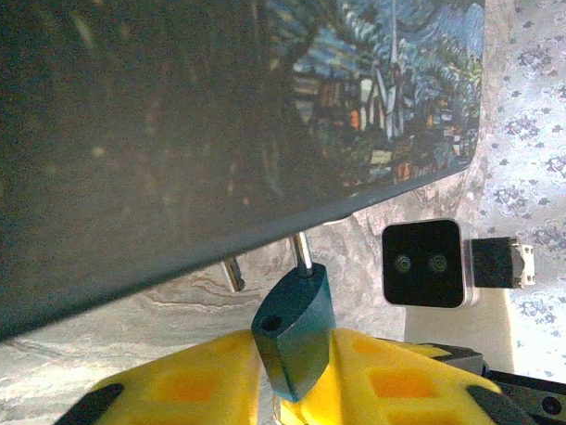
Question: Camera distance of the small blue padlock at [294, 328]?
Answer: 82mm

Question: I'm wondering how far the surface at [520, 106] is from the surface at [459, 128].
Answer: 620mm

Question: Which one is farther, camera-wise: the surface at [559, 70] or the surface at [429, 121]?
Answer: The surface at [559, 70]

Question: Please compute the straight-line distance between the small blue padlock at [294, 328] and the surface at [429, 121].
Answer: 59mm

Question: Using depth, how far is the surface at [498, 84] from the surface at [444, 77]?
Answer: 549mm

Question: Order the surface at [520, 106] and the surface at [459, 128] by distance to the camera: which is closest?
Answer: The surface at [459, 128]

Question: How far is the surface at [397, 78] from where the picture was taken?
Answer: 75mm

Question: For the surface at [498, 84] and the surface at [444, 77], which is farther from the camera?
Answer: The surface at [498, 84]

